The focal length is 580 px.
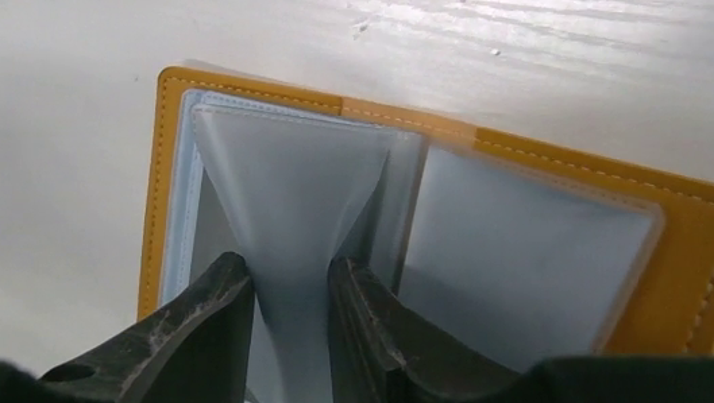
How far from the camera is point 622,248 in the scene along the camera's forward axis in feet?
0.46

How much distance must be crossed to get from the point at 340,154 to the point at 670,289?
84 millimetres

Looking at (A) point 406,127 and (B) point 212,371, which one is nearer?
(B) point 212,371

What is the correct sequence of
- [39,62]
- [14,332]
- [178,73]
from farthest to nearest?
[14,332] → [39,62] → [178,73]

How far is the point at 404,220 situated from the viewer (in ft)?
0.51

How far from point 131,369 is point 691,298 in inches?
4.90

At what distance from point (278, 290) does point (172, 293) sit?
0.06 metres

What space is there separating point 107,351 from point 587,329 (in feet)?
0.37

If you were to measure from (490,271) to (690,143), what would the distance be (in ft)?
0.17

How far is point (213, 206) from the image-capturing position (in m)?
0.18

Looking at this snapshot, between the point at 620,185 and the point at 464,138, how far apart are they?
3.7cm

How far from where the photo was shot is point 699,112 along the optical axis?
0.14 meters

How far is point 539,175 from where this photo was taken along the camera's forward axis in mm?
146

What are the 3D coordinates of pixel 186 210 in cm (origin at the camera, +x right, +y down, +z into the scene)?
(-5.4, 0.3, 18.1)

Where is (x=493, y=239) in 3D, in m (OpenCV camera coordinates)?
(0.034, 0.009, 0.150)

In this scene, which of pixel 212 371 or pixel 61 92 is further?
pixel 61 92

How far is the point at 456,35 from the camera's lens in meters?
0.15

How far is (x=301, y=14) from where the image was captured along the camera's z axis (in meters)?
0.16

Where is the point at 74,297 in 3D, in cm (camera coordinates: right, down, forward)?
(-10.7, 3.6, 21.1)

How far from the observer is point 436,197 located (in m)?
0.15

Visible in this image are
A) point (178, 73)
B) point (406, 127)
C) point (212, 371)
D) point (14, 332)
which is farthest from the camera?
point (14, 332)

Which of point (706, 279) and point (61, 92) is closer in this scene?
point (706, 279)

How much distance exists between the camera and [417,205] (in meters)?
0.15
